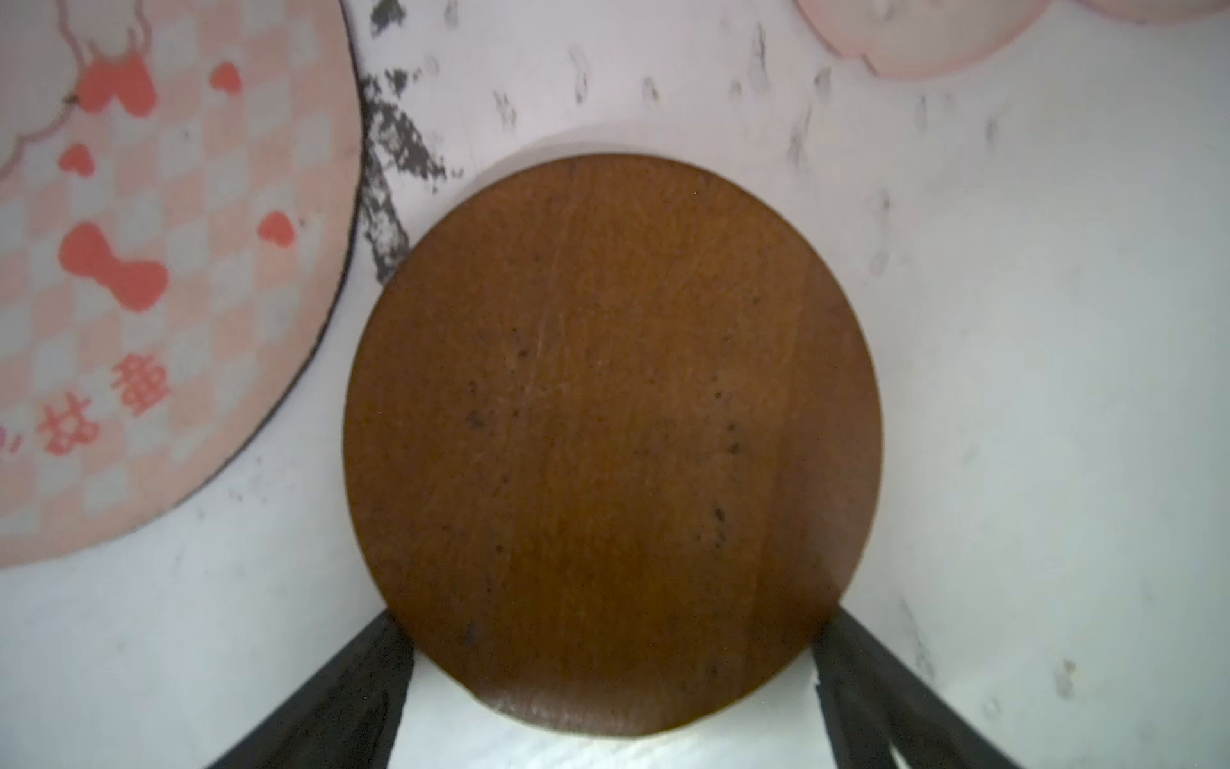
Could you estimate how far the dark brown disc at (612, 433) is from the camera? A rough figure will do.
9cm, roughly.
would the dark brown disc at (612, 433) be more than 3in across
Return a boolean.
true
